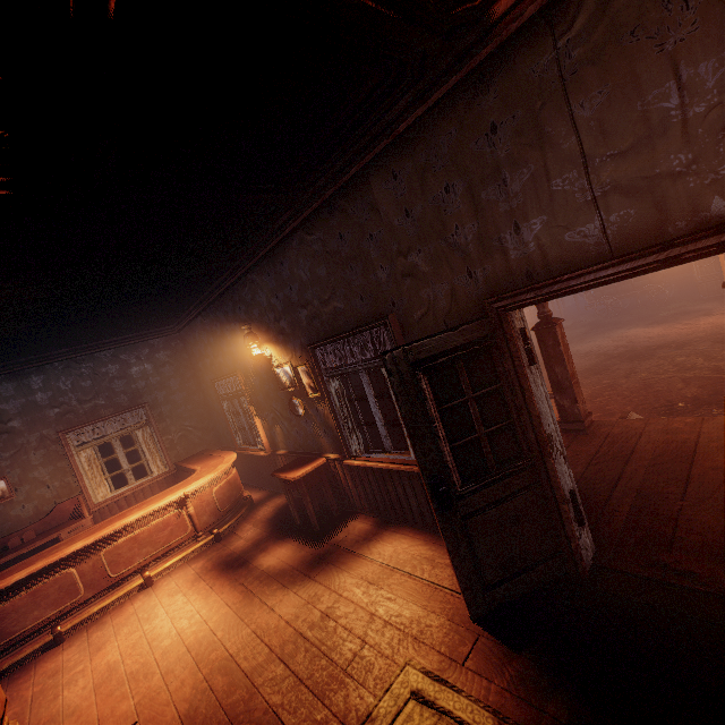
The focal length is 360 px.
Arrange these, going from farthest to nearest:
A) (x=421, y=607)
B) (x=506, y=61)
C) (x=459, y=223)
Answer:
(x=421, y=607) > (x=459, y=223) > (x=506, y=61)

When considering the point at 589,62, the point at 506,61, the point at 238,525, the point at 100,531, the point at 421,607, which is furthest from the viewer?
the point at 238,525

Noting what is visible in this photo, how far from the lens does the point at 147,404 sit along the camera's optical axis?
7848mm

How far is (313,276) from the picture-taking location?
14.1 ft

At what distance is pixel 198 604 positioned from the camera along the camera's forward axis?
13.9 feet

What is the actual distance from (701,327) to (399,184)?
13.4m

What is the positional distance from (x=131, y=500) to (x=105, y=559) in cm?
291

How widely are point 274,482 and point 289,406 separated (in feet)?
7.18

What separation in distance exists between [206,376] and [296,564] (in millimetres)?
5016

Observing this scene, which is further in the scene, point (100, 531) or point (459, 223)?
point (100, 531)

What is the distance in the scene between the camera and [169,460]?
7.95 m

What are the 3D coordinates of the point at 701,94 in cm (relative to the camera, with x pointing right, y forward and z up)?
(163, 175, 129)

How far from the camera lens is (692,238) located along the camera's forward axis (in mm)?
1839

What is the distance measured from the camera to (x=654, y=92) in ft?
6.09

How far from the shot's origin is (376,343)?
3916 millimetres

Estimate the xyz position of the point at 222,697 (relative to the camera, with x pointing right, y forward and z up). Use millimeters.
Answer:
(-1118, 2896, -2675)

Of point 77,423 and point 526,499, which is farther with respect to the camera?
point 77,423

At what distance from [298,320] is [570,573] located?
3870mm

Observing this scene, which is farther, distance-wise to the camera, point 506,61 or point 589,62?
point 506,61

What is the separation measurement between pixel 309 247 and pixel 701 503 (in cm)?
451

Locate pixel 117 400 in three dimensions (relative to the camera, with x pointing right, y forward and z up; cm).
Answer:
(-513, 759, -79)

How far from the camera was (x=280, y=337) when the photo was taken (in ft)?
17.3

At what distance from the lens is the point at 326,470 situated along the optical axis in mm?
5387
